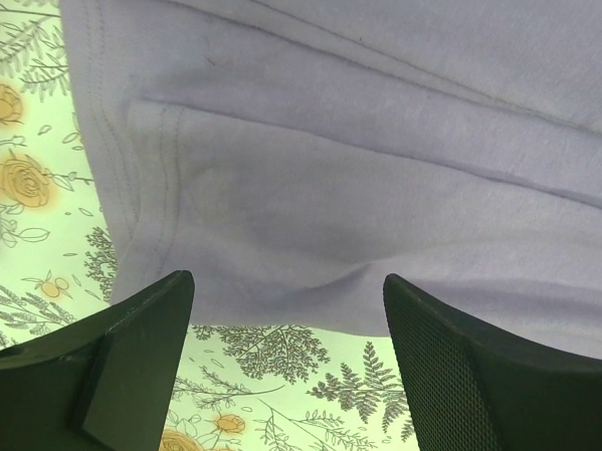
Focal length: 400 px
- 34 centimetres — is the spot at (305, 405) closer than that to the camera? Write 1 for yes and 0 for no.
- 1
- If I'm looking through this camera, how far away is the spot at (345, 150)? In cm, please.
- Estimated at 16.5 centimetres.
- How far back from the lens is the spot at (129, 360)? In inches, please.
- About 3.6 inches.
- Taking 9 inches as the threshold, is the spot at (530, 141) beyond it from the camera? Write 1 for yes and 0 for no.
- 0
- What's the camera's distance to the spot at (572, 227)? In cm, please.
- 16.3 centimetres, roughly.
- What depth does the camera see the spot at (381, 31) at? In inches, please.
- I'd estimate 5.7 inches.
